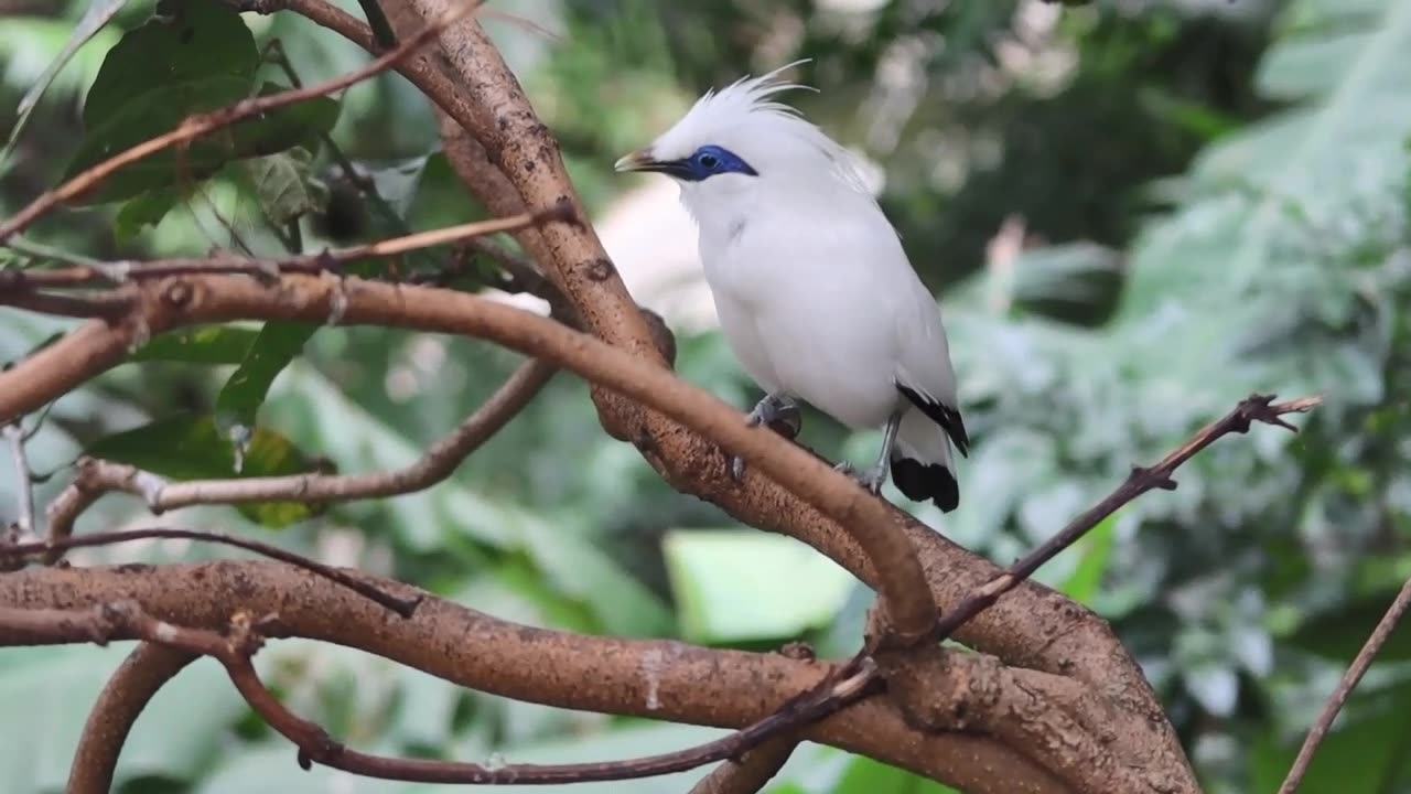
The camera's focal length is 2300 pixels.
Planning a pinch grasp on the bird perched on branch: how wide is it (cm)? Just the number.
8
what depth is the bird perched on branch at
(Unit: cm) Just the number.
92
